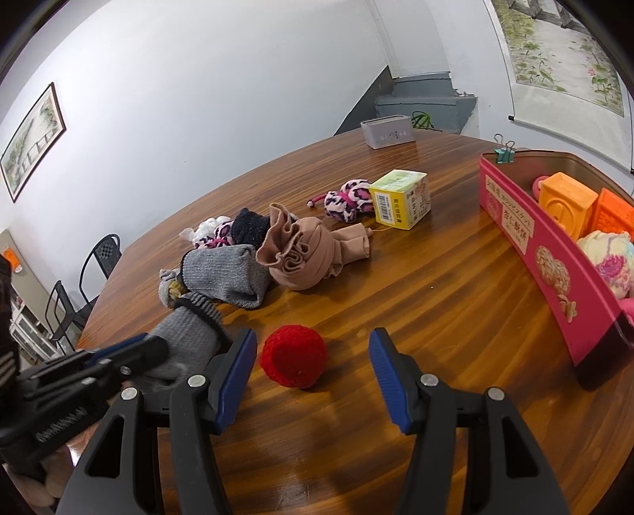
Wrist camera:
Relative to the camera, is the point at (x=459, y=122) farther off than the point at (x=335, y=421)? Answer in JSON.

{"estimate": true}

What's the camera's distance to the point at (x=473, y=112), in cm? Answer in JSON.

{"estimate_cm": 97.7}

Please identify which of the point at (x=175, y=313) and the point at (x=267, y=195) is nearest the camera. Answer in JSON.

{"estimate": "point at (x=175, y=313)"}

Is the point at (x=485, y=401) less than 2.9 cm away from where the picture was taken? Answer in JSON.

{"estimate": false}

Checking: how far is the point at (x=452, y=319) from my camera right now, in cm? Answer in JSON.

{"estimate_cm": 14.4}

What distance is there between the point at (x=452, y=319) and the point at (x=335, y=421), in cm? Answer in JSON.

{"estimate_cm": 10.2}

